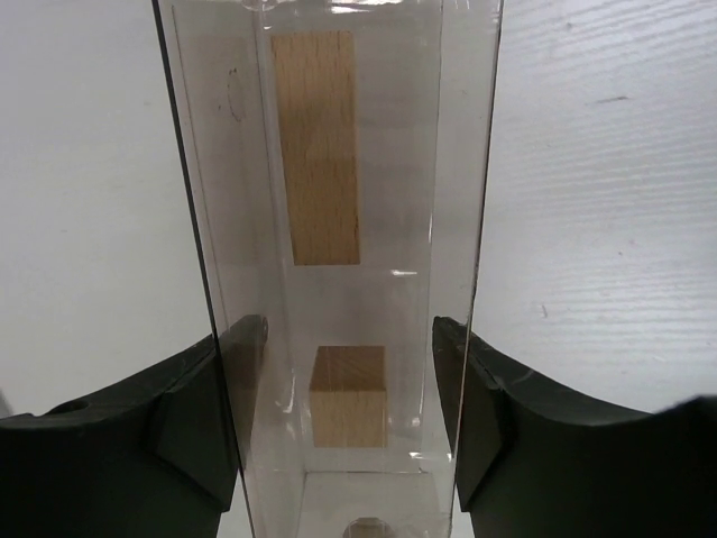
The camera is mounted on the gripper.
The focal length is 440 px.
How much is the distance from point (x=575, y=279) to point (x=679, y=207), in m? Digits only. 0.045
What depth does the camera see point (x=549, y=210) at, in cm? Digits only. 17.5
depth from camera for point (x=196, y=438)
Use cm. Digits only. 9.5
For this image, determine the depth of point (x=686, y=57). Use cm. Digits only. 14.6
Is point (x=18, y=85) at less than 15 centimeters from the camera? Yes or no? No.
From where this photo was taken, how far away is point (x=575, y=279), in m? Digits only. 0.182
